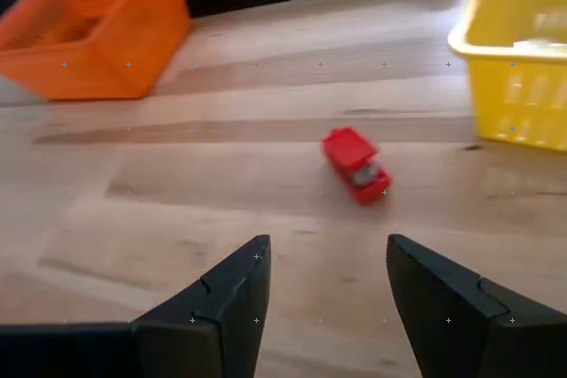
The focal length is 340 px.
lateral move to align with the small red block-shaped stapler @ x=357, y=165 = right 0.012 m
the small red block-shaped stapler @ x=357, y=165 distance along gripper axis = 0.038 m
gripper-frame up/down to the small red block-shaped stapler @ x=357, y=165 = up 0.016 m
